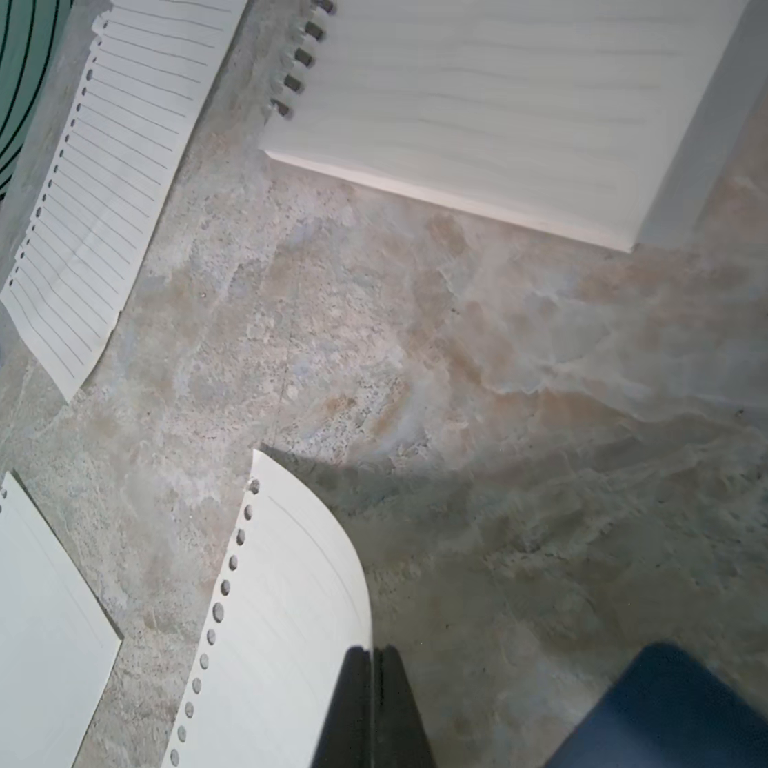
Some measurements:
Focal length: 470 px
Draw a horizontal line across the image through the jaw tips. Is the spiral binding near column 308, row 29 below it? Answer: no
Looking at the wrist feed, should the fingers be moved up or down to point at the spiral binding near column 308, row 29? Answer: up
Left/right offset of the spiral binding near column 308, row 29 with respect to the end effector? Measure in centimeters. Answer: left: 2.4
